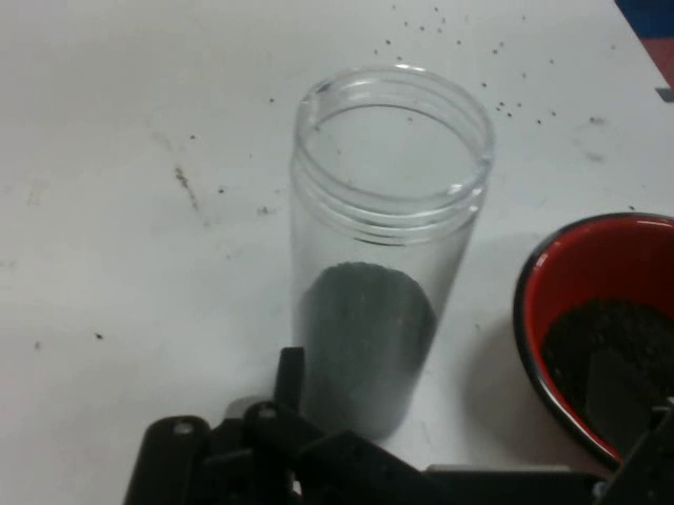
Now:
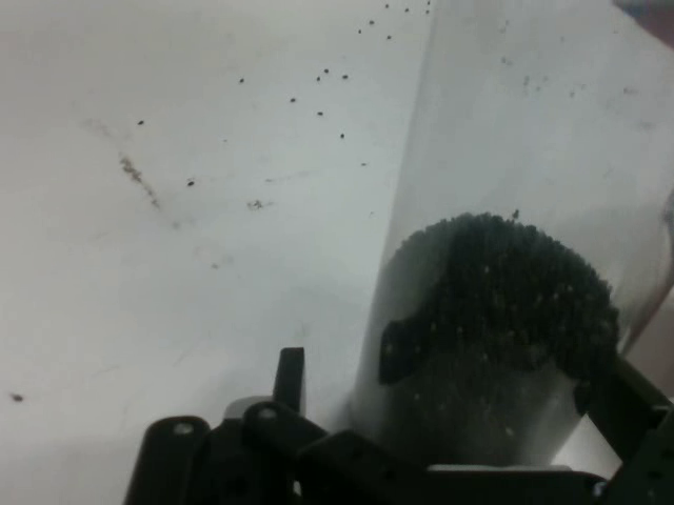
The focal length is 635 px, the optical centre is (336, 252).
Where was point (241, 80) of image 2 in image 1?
[271, 100]
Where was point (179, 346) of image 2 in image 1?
[197, 313]
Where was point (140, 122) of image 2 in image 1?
[191, 137]
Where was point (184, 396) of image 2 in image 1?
[196, 345]
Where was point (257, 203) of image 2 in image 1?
[264, 210]
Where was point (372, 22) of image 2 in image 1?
[388, 42]
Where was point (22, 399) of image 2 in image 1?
[102, 337]
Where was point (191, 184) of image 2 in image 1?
[221, 192]
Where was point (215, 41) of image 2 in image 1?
[257, 61]
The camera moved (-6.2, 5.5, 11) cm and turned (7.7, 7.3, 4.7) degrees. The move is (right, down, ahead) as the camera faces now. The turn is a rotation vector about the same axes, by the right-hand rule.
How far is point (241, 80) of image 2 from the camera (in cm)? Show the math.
In image 1: (271, 100)
Lens distortion: small
Corrected for the turn = (271, 100) rotated by (-7.7, -7.3, -4.7) degrees = (181, 195)
Parallax in y = 195 - 80 = 115 px
Pixels from centre = 195 - 252 = -57 px
Depth = (focal length * move down - pixels from centre * move ahead) / parallax = (635 * 5.5 - (-57) * 11) / 115 = (3492.5 - (-627)) / 115 = 4119.5 / 115 = 35.8 cm
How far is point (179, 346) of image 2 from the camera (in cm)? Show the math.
In image 1: (197, 313)
Lens distortion: small
Corrected for the turn = (197, 313) rotated by (-7.7, -7.3, -4.7) degrees = (114, 420)
Parallax in y = 420 - 346 = 74 px
Pixels from centre = 420 - 252 = 168 px
Depth = (focal length * move down - pixels from centre * move ahead) / parallax = (635 * 5.5 - 168 * 11) / 74 = (3492.5 - 1848) / 74 = 1644.5 / 74 = 22.2 cm
